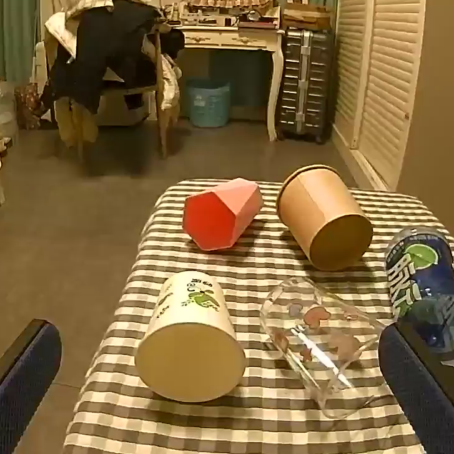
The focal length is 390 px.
Explaining to a person looking back at the camera: is the brown cup at 322,216 on their right or left relative to the white paper cup at 190,357? left
When shrinking the frame from the left edge only, which survives the crop longest, the white paper cup at 190,357 or the brown cup at 322,216? the brown cup
